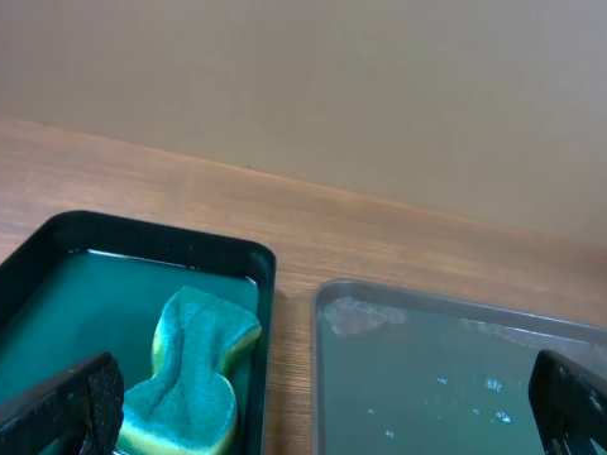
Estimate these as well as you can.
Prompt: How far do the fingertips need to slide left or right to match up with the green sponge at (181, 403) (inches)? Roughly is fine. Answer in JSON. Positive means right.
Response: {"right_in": -3}

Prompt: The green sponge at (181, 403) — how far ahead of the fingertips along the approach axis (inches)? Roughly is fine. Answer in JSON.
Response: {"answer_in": 4}

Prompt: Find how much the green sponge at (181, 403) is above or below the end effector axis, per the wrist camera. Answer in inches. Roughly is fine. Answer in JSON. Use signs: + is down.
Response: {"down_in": 5}

